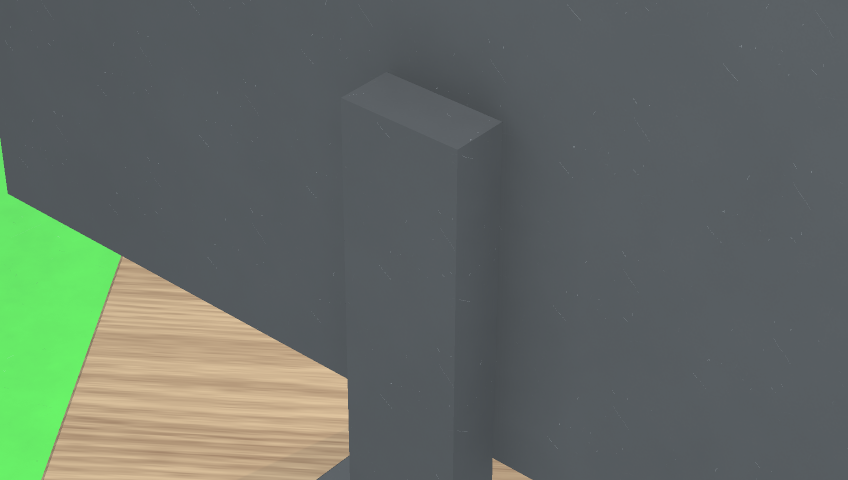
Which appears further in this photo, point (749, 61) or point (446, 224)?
point (446, 224)

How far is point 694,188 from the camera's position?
67.8 centimetres

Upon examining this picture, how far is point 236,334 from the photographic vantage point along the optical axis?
1.08 metres

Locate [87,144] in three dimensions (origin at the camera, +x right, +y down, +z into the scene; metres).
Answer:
(-0.151, -0.043, 0.909)

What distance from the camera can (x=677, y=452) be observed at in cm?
74.0

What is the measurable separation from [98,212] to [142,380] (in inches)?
5.90

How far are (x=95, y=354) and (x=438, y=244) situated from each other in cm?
38.2

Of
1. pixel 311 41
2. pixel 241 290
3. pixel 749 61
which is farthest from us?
pixel 241 290

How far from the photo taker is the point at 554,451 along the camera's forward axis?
786 millimetres

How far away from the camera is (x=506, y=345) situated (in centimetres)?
77.7

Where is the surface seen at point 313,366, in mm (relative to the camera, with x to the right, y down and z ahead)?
(-58, 66, 1060)

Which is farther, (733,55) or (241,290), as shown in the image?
(241,290)

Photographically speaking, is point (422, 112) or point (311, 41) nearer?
point (422, 112)

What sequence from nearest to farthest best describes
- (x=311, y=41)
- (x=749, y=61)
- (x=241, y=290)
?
(x=749, y=61), (x=311, y=41), (x=241, y=290)

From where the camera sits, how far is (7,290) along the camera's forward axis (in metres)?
2.17

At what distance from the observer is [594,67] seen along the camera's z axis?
68.4cm

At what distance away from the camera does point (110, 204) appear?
36.12 inches

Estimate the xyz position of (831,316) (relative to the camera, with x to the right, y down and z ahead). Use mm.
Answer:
(133, 25, 662)

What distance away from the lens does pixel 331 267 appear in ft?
2.72

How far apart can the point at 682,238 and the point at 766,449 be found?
0.08 metres

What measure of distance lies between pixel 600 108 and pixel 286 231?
0.635ft

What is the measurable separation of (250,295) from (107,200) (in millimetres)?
90
